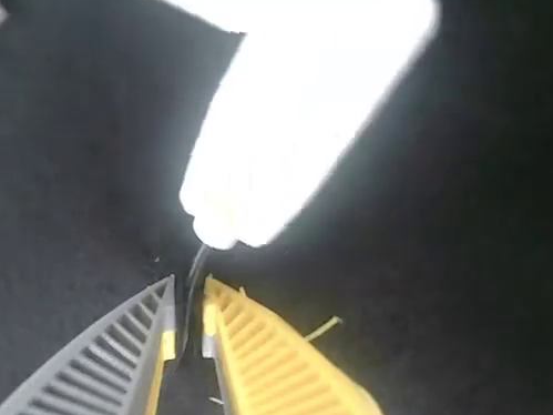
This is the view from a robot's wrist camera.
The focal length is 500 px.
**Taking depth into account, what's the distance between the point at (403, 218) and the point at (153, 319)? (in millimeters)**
60 mm

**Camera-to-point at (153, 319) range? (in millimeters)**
103 mm

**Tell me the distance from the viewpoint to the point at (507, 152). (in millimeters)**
114 mm

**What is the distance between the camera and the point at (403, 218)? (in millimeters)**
118 mm

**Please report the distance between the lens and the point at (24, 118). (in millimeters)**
109 mm

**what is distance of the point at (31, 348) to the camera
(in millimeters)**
127 mm

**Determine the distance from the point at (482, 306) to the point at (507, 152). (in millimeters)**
38 mm

